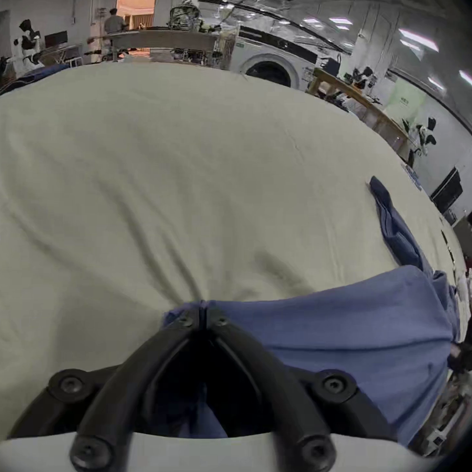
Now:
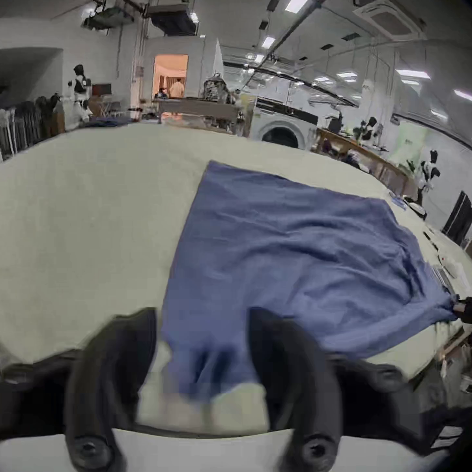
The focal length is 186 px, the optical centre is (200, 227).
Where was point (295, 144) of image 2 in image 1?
[287, 82]
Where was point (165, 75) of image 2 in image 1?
[130, 14]
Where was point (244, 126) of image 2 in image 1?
[222, 59]
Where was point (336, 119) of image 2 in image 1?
[334, 62]
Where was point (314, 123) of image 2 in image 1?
[311, 61]
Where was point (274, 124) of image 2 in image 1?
[261, 57]
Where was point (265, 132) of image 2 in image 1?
[249, 66]
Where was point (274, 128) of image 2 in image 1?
[261, 61]
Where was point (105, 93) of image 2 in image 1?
[60, 42]
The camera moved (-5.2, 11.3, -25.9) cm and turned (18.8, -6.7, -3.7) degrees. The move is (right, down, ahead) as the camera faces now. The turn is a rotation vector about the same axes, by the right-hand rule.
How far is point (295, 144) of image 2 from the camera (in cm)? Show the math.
In image 1: (287, 82)
Lens distortion: too large to triangulate
Depth by eye: about 144.5 cm
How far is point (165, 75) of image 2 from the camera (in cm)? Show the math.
In image 1: (130, 14)
Lens distortion: too large to triangulate
Depth by eye: about 483.1 cm
